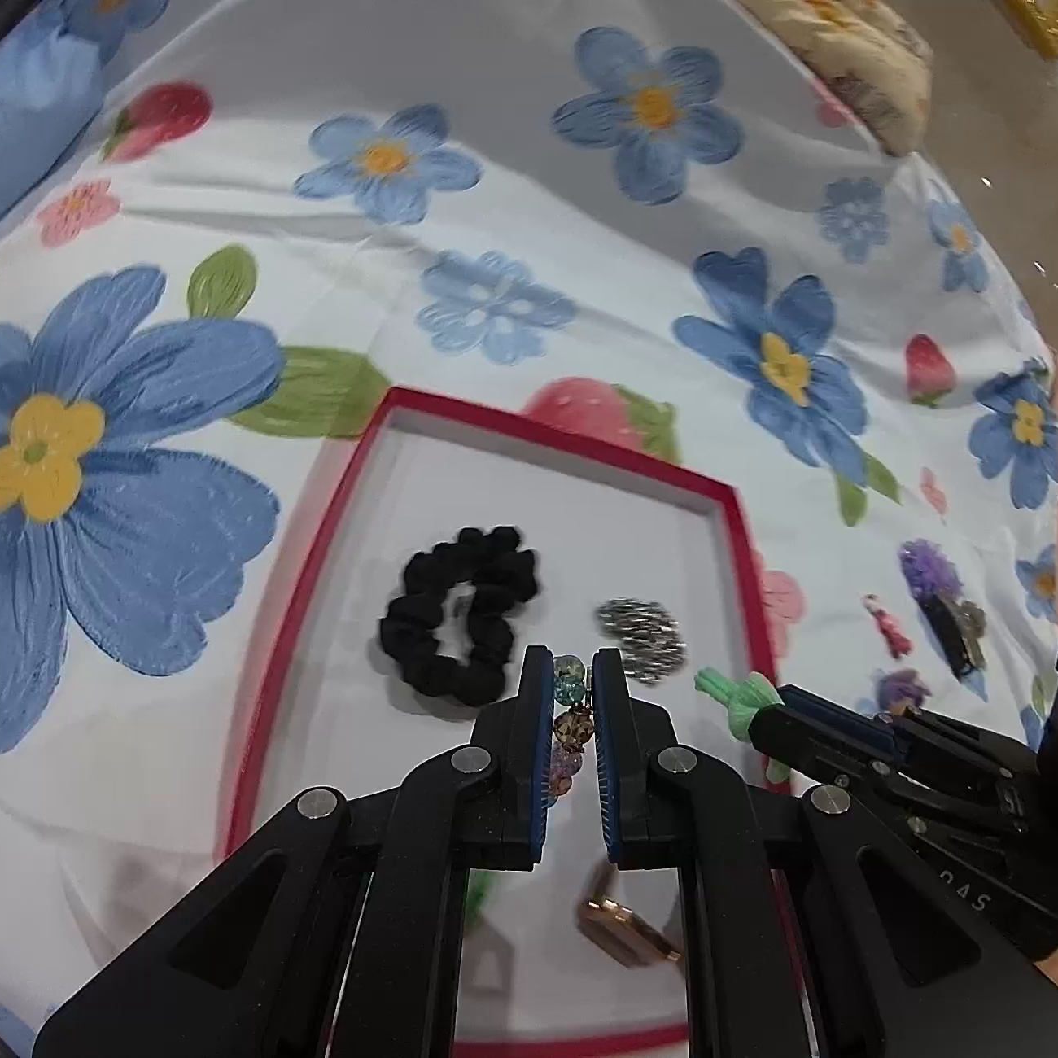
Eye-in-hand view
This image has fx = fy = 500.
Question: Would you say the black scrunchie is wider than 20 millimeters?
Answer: yes

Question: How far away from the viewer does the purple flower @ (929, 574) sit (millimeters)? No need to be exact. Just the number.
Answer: 396

